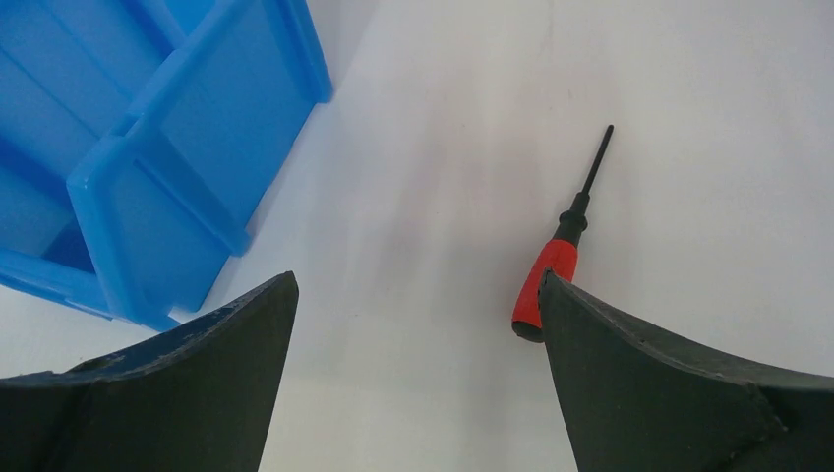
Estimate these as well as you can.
Input: A puck slides from the screwdriver at pixel (560, 253) horizontally toward the left border of the image. Will it go over the image's central vertical line?
Output: yes
Input: Suppose a grasp at the current spot misses the screwdriver at pixel (560, 253). Seen from the camera, which side of the empty grasp is the screwdriver at pixel (560, 253) on, right or left?
Output: right
Input: Someone sees this photo directly on a screen. Which half, right or left, should they look at to find the part of the blue bin at pixel (160, 92)?
Output: left
